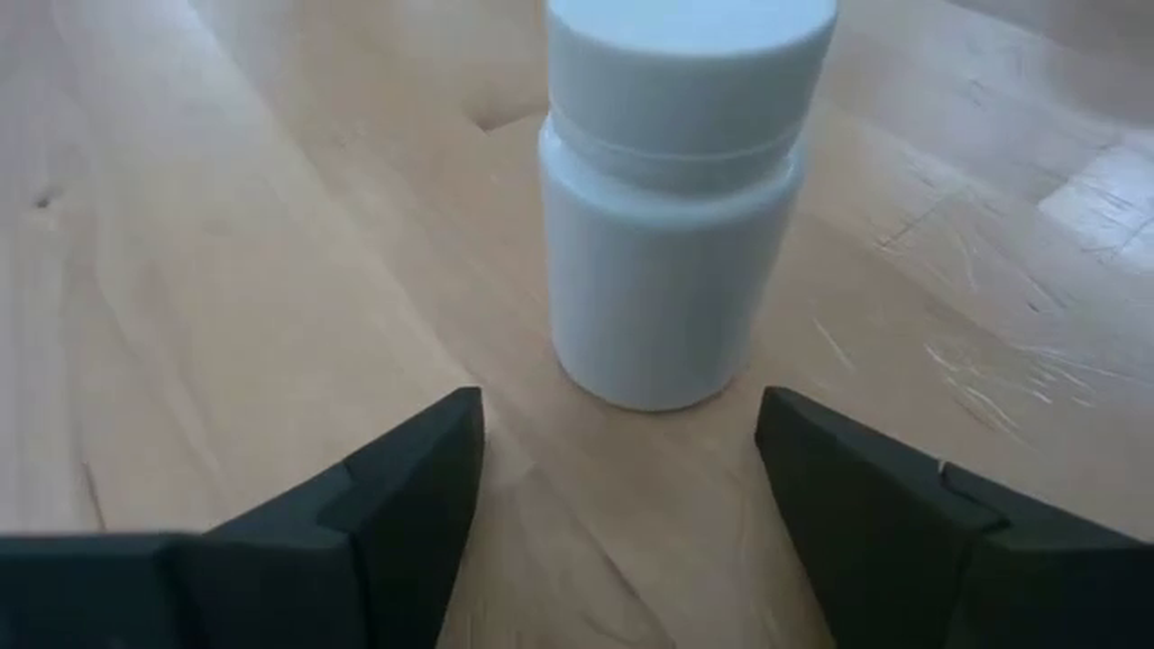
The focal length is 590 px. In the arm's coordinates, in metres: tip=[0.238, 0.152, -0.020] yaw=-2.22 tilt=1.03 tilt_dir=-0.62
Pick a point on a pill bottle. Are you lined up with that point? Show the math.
Pill bottle: at (677, 201)
Going straight down, the gripper lands at: (630, 457)
Offset right in the picture ≈ 0.006 m
Offset up in the picture ≈ 0.010 m
Picture right, in the arm's axes = (cos(yaw), sin(yaw)) = (cos(-2.22), sin(-2.22)) = (-0.605, -0.797)
Picture up, in the arm's axes = (-sin(yaw), cos(yaw)) = (0.797, -0.605)
Move = offset right × picture right + offset up × picture up = 0.006 × (-0.605, -0.797) + 0.010 × (0.797, -0.605) = (0.004, -0.011) m
Goal = tip + move = (0.238, 0.152) + (0.004, -0.011) = (0.242, 0.141) m
Length of the move = √(0.004² + (-0.011)²) = 0.012 m
Lined up (within 0.02 m)? 0.012 < 0.02, so yes
